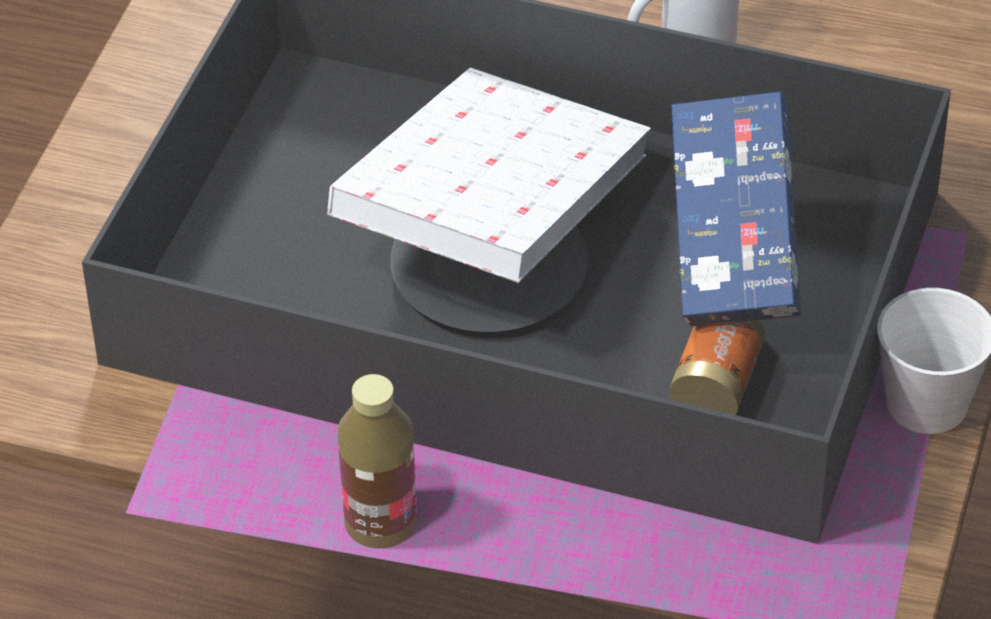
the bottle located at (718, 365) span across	0.06 meters
